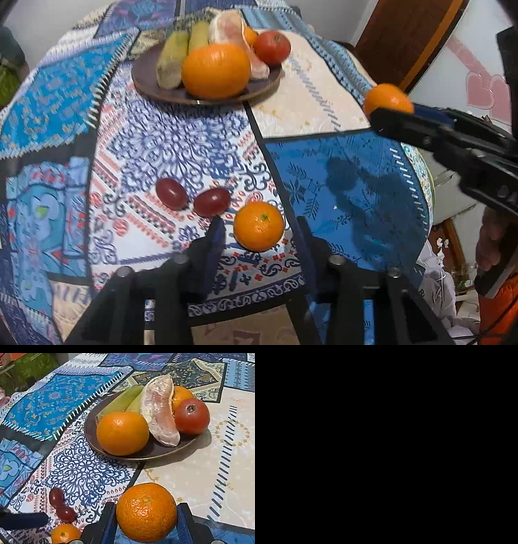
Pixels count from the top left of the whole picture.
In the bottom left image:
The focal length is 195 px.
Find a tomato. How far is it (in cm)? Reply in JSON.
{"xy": [192, 416], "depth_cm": 23.3}
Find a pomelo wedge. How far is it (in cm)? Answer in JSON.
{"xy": [161, 411], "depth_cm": 26.4}
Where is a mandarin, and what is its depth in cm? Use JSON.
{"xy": [146, 512], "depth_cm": 10.6}
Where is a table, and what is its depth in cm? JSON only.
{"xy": [245, 455], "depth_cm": 24.1}
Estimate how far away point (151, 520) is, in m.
0.104
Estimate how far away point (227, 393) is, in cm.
34.3
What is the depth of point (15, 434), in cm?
36.7
